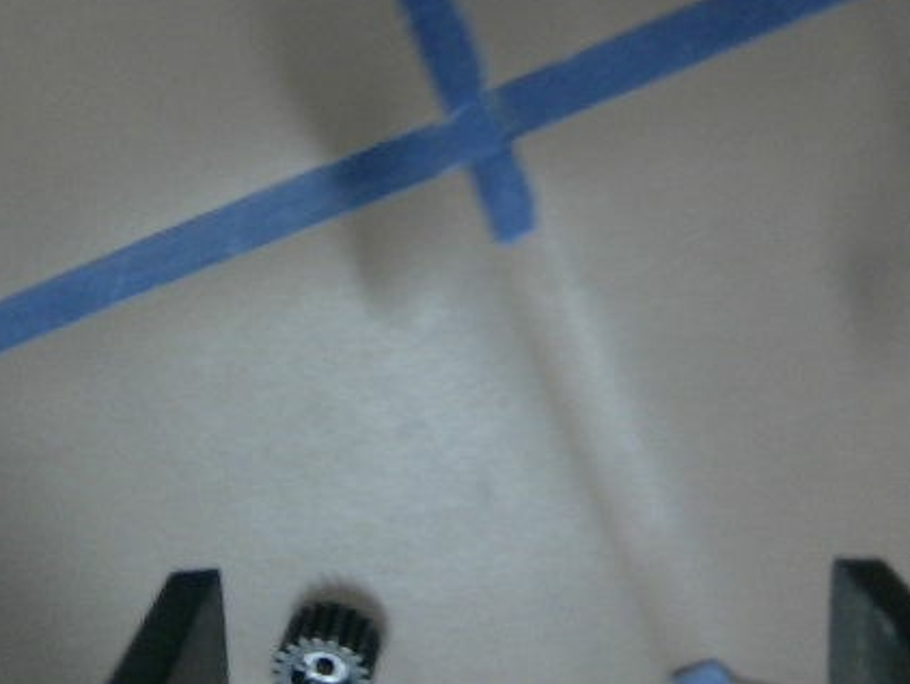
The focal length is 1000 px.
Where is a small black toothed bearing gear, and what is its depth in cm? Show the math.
Position in the image: (328, 648)
Edges: (274, 659), (376, 659)
Apparent size = 376 − 274 = 102 px
Physical size ≈ 2.3 cm
Distance = focal length × physical size ÷ apparent size = 1000 × 2.3 ÷ 102 = 22.5 cm
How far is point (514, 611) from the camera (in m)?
0.215
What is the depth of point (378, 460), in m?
0.207
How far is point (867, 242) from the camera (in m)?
0.183
